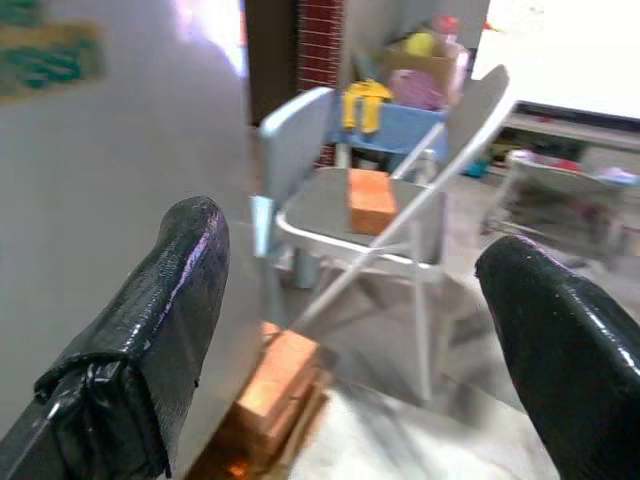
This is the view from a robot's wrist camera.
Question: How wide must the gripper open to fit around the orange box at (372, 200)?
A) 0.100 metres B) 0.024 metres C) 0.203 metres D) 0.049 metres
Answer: A)

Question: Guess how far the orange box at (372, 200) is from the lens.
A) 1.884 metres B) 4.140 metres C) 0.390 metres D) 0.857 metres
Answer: D)

